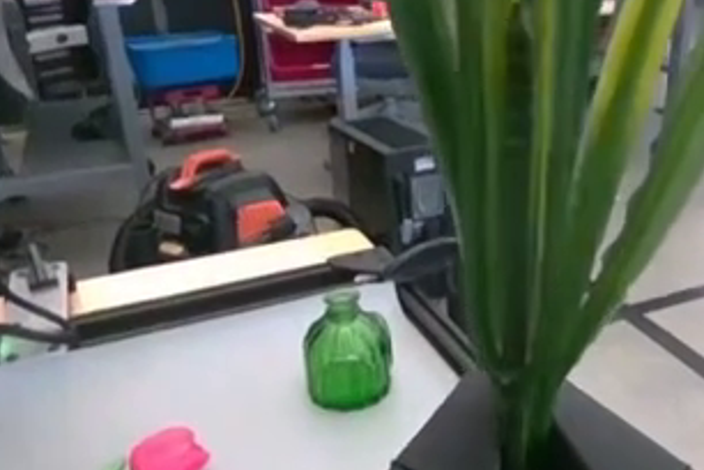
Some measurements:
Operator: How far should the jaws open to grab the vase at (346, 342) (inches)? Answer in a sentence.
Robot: The vase at (346, 342) is approximately 2.5 inches in width.
